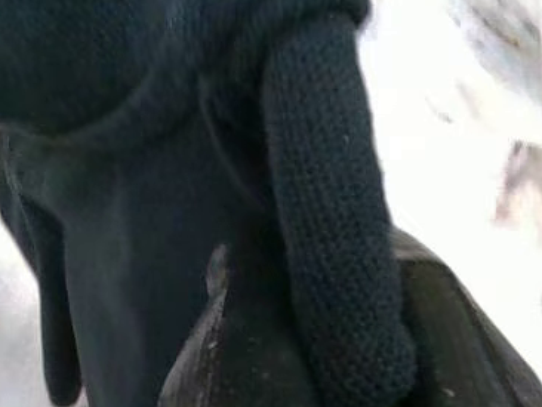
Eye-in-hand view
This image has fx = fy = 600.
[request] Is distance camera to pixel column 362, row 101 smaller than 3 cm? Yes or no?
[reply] no
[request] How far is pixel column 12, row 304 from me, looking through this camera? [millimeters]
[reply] Looks like 716 mm.
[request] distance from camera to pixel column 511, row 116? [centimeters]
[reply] I'd estimate 100.1 cm.
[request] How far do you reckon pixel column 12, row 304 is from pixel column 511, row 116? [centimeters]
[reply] Roughly 81.2 cm in a straight line.
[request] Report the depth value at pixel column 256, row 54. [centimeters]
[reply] 6.8 cm or so.
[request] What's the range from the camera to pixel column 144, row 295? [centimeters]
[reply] Depth: 11.5 cm.
